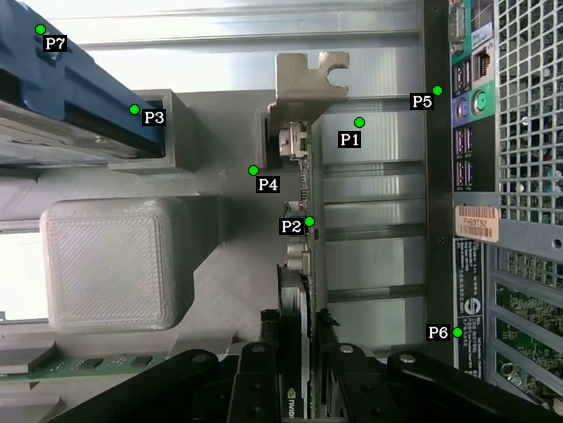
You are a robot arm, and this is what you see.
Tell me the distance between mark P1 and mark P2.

101 millimetres

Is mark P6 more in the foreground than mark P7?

no

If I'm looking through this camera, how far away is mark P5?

198 millimetres

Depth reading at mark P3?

139 millimetres

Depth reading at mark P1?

217 millimetres

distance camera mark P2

144 millimetres

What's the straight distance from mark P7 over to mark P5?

190 millimetres

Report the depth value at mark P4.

211 millimetres

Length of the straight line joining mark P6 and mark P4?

158 millimetres

